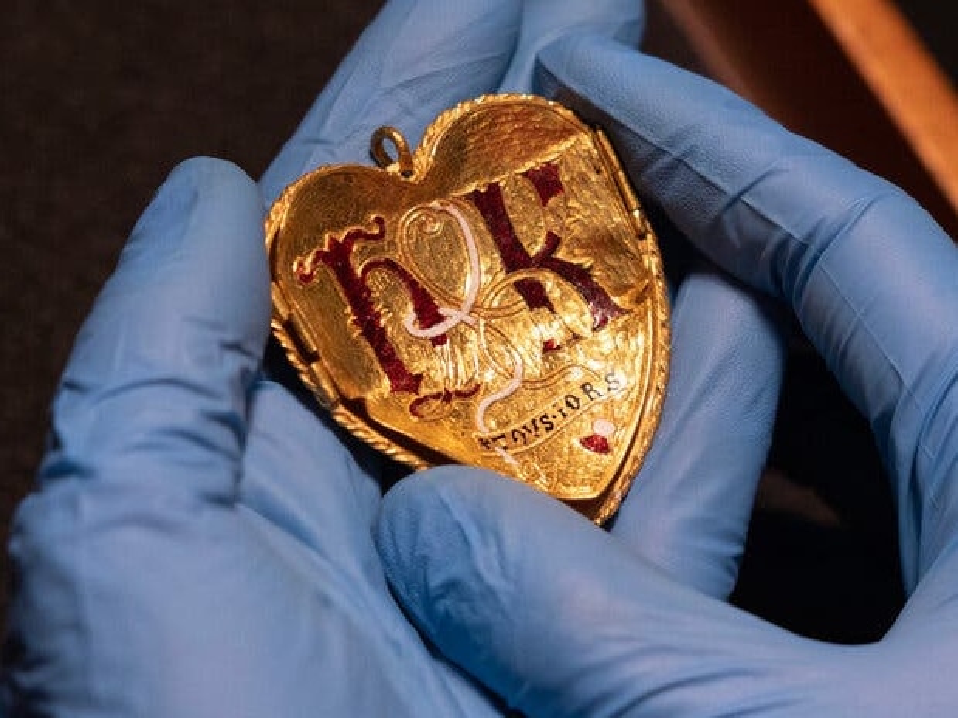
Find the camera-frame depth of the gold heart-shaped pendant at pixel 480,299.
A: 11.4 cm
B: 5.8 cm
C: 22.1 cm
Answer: C
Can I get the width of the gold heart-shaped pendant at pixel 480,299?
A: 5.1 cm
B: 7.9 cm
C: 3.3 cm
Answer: A
